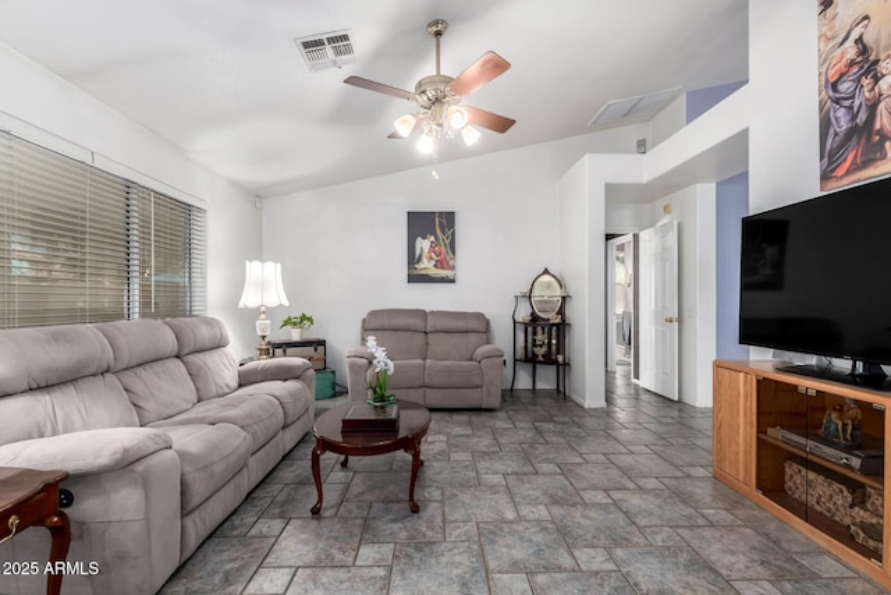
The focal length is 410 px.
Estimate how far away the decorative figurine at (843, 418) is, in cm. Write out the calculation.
Opposite edges: (843, 399), (844, 443)
Actual span ≈ 21.2 cm
Span in pixels = √((844 - 843)² + (443 - 399)²) = 44 px
Distance = focal length × actual span / span in pixels = 410 × 21.2 / 44 = 197.5 cm
